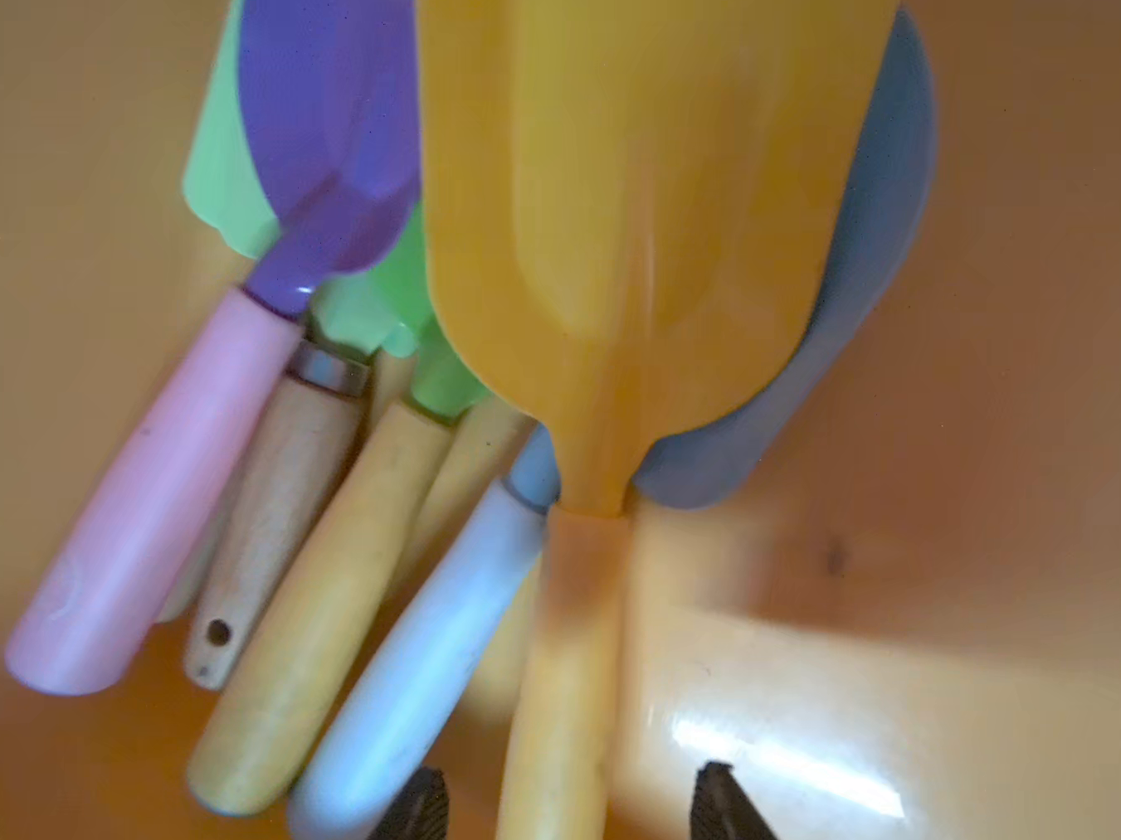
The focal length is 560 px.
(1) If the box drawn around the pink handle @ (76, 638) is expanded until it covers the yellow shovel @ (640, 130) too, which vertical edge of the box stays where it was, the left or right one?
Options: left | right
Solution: left
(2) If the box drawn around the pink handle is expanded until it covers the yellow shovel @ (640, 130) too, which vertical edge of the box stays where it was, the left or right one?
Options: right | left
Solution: left
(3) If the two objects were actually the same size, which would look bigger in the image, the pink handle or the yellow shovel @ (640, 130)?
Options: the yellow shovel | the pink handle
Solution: the yellow shovel
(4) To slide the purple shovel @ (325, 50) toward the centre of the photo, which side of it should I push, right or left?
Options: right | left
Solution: left
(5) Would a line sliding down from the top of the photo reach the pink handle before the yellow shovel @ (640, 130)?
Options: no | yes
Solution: no
